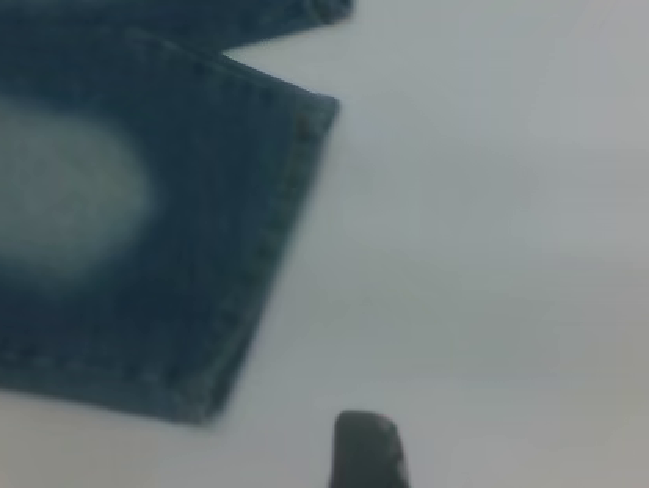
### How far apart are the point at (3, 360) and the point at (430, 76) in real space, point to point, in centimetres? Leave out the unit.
26.2

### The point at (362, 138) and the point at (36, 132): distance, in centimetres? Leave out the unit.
18.3

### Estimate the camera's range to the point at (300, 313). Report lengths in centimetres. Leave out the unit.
45.6

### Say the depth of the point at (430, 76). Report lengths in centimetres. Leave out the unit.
50.8

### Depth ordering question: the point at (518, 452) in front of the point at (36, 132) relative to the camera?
Yep.

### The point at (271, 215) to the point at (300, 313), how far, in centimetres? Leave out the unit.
5.6

